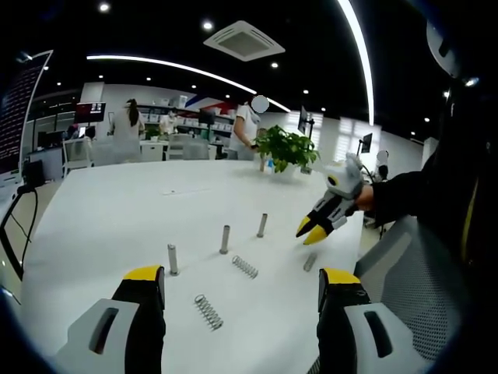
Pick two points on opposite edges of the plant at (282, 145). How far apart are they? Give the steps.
Physical size ≈ 33.6 cm
Opposite edges: (267, 129), (305, 169)
Apparent size = √((305 − 267)² + (169 − 129)²) = 55 px
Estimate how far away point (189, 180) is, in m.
0.721
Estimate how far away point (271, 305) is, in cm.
20.0
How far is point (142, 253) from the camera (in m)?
0.246
